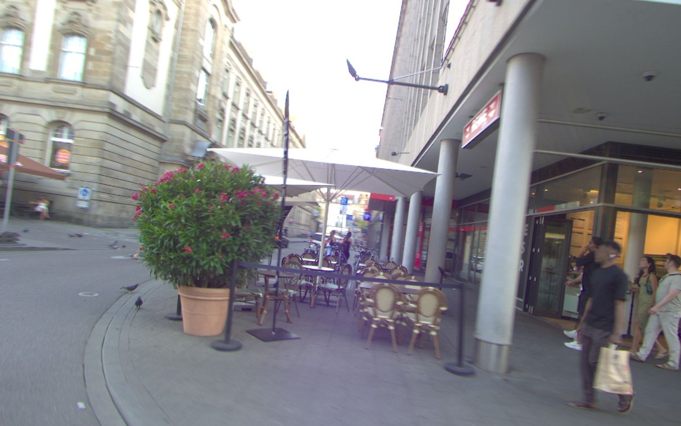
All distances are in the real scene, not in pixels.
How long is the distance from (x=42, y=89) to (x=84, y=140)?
3.90 metres

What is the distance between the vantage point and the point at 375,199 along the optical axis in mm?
21155

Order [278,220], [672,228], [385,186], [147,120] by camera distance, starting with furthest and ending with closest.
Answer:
[147,120], [672,228], [385,186], [278,220]

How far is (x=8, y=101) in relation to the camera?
2299 cm

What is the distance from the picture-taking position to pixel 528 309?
437 inches

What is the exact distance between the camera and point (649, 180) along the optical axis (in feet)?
29.8

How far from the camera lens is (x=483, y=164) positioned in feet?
37.9

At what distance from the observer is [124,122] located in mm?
24302

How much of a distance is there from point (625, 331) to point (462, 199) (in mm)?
16268

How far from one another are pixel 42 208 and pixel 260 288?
17.4 m

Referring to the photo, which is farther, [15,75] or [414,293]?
[15,75]

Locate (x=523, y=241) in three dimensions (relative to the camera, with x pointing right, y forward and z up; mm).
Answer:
(2272, 5053, -344)

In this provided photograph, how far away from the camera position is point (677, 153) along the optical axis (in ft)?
26.5

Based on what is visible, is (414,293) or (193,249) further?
(414,293)

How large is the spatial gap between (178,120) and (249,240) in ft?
89.9

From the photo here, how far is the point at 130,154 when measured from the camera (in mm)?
25349

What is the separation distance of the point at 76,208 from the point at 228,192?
21.1 meters

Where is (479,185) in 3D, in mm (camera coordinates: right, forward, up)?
(5212, 15306, 975)

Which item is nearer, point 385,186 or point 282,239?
point 282,239

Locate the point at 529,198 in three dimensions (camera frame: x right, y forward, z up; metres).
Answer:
(2.37, 5.13, 0.17)

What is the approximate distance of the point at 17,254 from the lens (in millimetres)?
9987

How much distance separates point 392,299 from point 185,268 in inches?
102

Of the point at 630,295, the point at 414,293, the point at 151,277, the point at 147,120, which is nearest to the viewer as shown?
the point at 630,295
